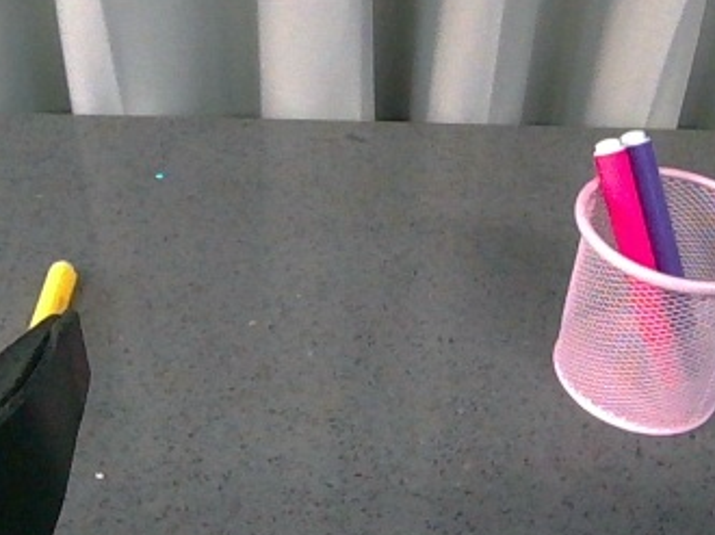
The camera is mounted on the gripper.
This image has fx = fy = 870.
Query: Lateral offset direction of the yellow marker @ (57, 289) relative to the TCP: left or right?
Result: left
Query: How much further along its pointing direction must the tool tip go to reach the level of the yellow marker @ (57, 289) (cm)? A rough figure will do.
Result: 29
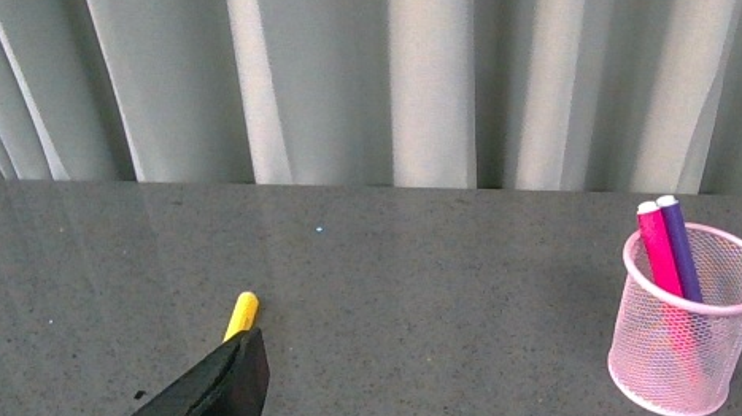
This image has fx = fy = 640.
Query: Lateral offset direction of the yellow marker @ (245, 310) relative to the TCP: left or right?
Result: left
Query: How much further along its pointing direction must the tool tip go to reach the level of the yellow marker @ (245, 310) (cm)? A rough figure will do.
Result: 29
